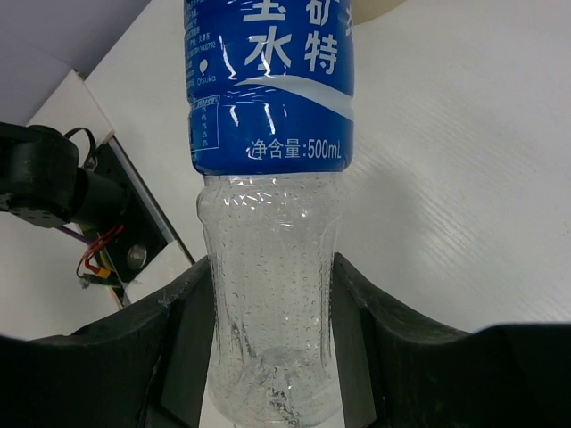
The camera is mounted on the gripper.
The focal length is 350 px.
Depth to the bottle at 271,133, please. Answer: It's roughly 4.2 in from the lens.
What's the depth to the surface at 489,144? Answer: The surface at 489,144 sits about 11.1 in away.
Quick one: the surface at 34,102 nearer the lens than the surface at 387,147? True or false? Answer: False
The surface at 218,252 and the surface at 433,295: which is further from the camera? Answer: Probably the surface at 433,295.
